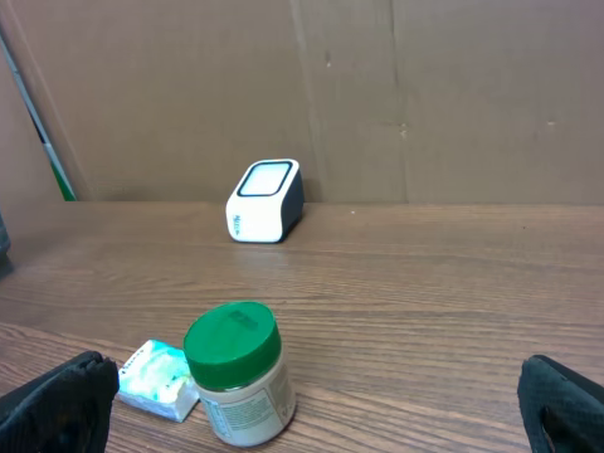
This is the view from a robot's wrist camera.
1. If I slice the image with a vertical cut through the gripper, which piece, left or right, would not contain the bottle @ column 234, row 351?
Right
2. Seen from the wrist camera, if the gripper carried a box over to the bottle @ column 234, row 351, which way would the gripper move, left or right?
Left
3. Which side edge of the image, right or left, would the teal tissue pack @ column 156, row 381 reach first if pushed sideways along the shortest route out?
Left
